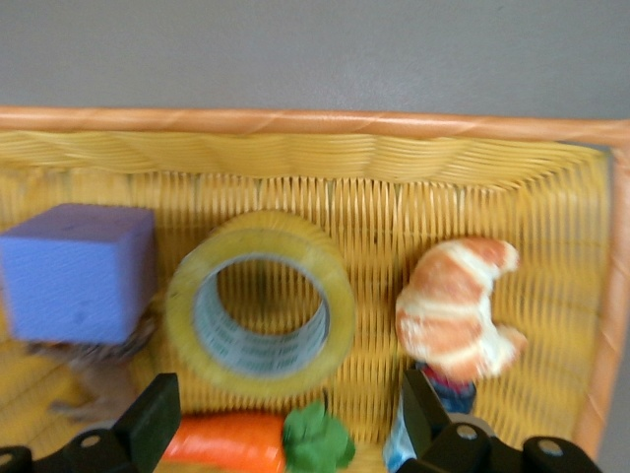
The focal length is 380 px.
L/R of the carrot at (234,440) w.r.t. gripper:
left
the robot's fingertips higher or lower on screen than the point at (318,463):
higher
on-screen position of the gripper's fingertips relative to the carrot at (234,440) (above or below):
above
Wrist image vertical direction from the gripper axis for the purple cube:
up
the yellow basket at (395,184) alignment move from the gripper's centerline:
right 0.063m and up 0.084m
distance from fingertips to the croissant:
0.109m
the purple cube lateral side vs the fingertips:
left
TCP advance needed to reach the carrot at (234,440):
0.100m
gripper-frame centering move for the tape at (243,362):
left 0.036m and down 0.030m
